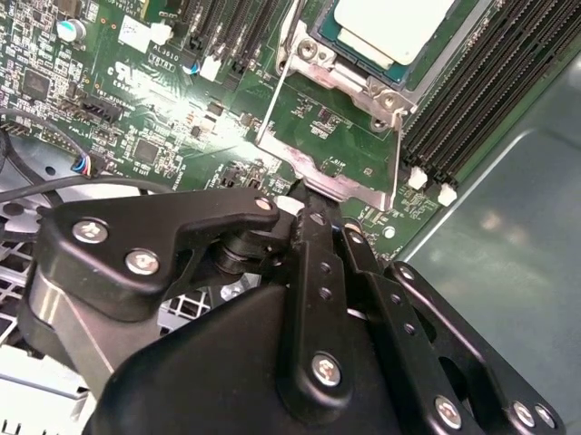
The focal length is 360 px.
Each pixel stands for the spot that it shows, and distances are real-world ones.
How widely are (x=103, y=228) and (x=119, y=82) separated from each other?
130mm

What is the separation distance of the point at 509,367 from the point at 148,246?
0.314ft

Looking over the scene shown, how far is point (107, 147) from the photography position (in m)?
0.191

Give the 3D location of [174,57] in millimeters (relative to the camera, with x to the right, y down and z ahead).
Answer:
(-54, -75, 169)

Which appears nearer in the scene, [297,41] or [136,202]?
[136,202]

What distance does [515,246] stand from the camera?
20.8 cm

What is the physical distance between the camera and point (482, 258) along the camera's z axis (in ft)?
0.710

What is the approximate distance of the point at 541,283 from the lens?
0.763ft

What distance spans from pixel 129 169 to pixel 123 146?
0.043 feet

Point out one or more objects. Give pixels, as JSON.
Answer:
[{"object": "cpu cover", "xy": [349, 188]}]

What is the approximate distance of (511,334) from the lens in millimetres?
259

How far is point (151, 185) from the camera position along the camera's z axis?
195 mm

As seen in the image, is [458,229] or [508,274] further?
[508,274]

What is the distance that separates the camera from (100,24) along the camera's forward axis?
16.1 cm

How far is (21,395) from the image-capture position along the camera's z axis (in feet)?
0.557

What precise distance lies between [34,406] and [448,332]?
19.4cm

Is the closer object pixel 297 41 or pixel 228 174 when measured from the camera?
pixel 297 41

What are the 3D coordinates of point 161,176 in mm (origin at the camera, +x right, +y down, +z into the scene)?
(-71, -22, 201)
